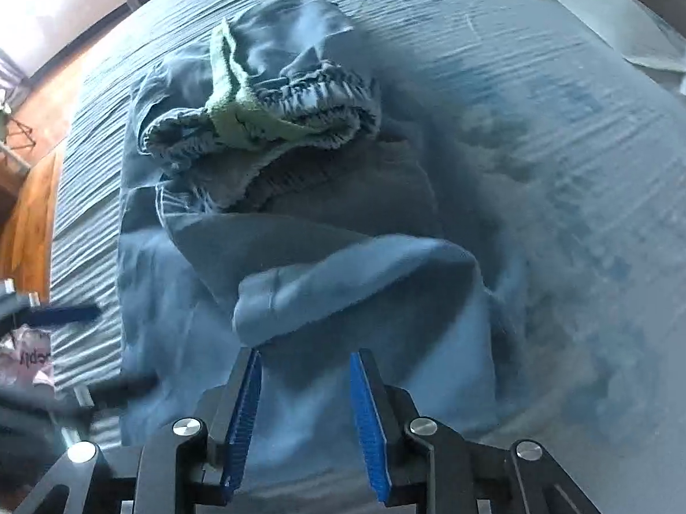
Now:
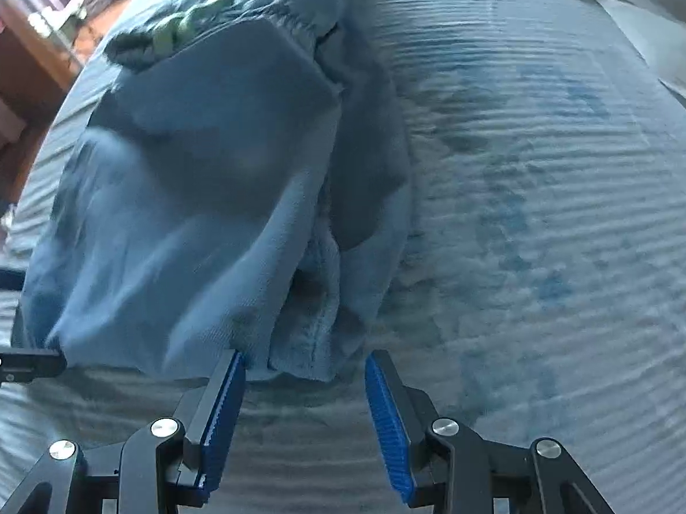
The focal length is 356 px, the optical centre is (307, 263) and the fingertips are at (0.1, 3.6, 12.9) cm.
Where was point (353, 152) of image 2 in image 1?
[448, 205]
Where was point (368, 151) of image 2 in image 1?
[460, 200]
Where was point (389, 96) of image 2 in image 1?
[447, 142]
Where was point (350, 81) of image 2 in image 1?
[408, 135]
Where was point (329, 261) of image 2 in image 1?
[497, 308]
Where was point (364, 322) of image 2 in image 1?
[520, 345]
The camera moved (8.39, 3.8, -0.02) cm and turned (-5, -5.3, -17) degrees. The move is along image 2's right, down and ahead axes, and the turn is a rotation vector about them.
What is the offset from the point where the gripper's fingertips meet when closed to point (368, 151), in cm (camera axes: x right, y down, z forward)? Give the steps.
Same point in image 1: (460, 200)
Lens distortion: too large to triangulate
Depth: about 18.3 cm
Right of the camera: about 3.3 cm
Down from the camera: about -6.0 cm
From the fingertips = (right, down, depth) - fingertips = (3.3, -6.0, 18.3) - (0.1, 3.6, 12.9) = (3.2, -9.6, 5.4) cm
Between the fingers? no
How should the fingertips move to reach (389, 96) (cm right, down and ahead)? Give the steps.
Same point in image 1: (447, 142)
Lens distortion: too large to triangulate
Depth: about 19.5 cm
Right of the camera: about 5.0 cm
Down from the camera: about -10.2 cm
From the fingertips = (right, down, depth) - fingertips = (5.0, -10.2, 19.5) - (0.1, 3.6, 12.9) = (4.9, -13.8, 6.6) cm
Between the fingers? no
